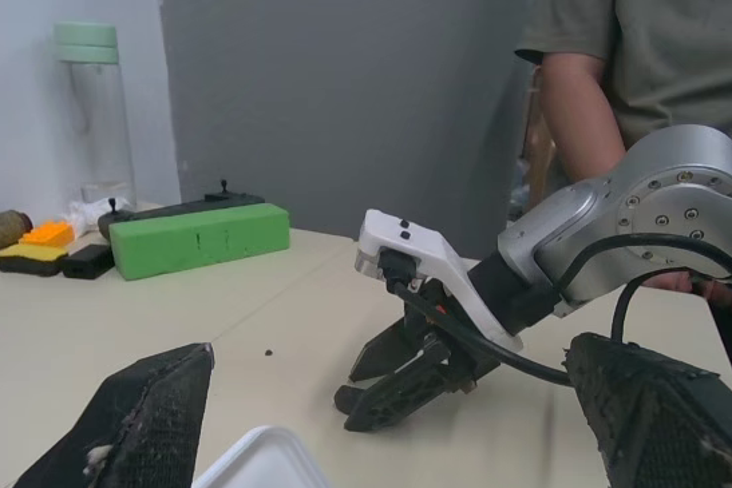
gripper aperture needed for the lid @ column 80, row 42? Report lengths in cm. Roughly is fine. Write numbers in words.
Four centimetres.
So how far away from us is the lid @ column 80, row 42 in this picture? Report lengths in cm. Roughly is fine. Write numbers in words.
Sixty-one centimetres.
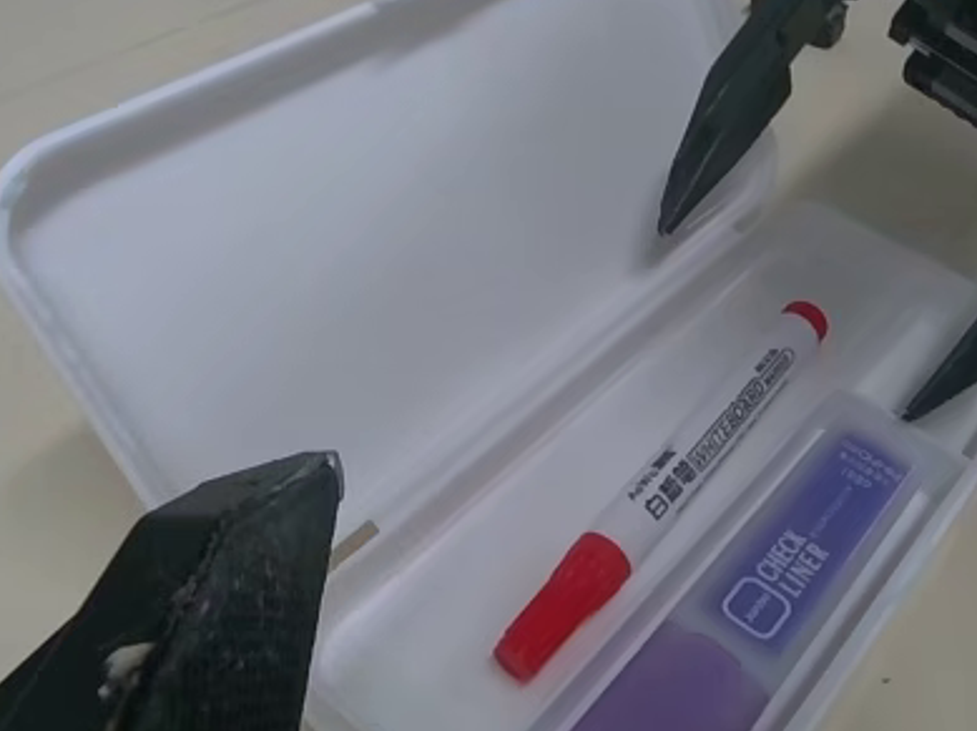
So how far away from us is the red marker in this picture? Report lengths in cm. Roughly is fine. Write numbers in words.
Twenty-one centimetres.
